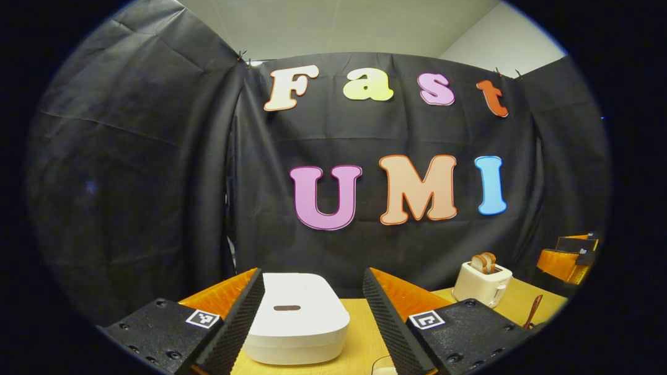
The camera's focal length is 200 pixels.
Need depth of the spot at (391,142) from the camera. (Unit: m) 0.738 metres
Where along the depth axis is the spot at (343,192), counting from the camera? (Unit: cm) 76.8 centimetres
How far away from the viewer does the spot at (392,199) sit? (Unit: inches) 28.4 inches
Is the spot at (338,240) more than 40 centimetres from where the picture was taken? yes
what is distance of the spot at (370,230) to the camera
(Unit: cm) 74.6 centimetres
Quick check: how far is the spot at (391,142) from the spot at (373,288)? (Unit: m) 0.705 metres
